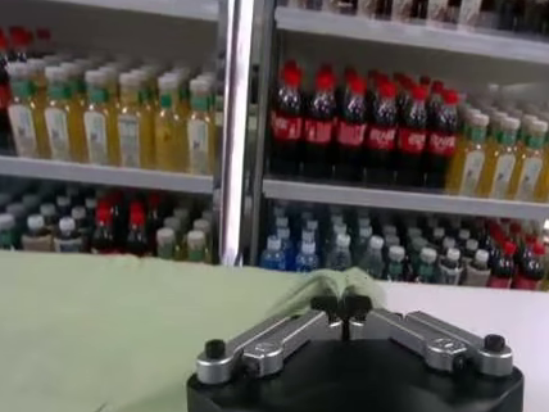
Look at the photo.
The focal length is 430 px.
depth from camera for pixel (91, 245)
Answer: The camera sees pixel (91, 245) at a depth of 1.038 m.
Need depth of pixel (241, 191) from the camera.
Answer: In camera coordinates, pixel (241, 191) has a depth of 0.852 m.
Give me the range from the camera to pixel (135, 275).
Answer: Seen from the camera, pixel (135, 275) lies at a depth of 0.433 m.
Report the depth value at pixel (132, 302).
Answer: The camera's distance to pixel (132, 302) comes out to 0.393 m.
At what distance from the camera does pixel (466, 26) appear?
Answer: From the lens, pixel (466, 26) is about 0.881 m away.
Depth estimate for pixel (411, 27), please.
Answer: The z-distance from the camera to pixel (411, 27) is 0.852 m.
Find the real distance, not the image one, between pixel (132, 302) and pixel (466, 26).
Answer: The distance from pixel (132, 302) to pixel (466, 26) is 0.871 m.
